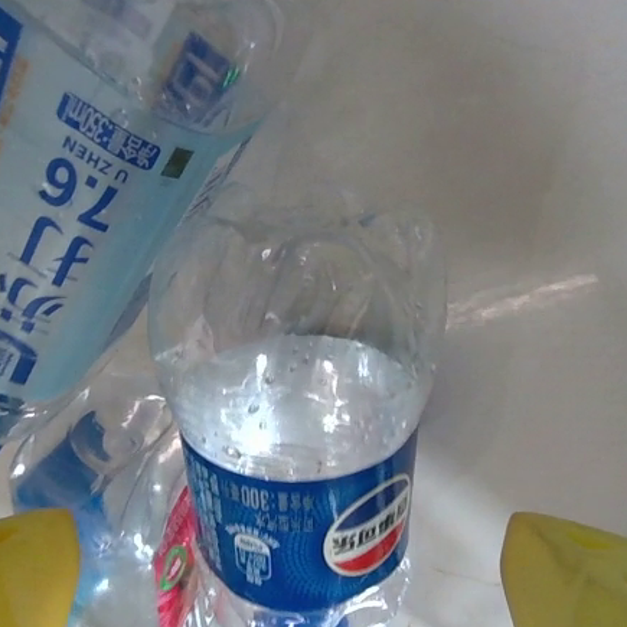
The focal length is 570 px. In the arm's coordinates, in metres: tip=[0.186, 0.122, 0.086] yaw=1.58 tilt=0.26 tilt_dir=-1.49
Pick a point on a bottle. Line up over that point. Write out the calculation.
Bottle: pixel (281, 363)
Where the gripper would land: (315, 469)
Gap right in the picture ≈ -0.009 m
Gap up in the picture ≈ 0.018 m
Picture right, in the arm's axes = (cos(yaw), sin(yaw)) = (cos(1.58), sin(1.58)) = (-0.009, 1.000)
Picture up, in the arm's axes = (-sin(yaw), cos(yaw)) = (-1.000, -0.009)
Move = gap right × picture right + gap up × picture up = -0.009 × (-0.009, 1.000) + 0.018 × (-1.000, -0.009) = (-0.018, -0.009) m
Goal = tip + move = (0.186, 0.122) + (-0.018, -0.009) = (0.168, 0.113) m
Length of the move = √((-0.018)² + (-0.009)²) = 0.02012 m
Already lined up (within 0.02 m)? 0.02012 ≥ 0.02, so no
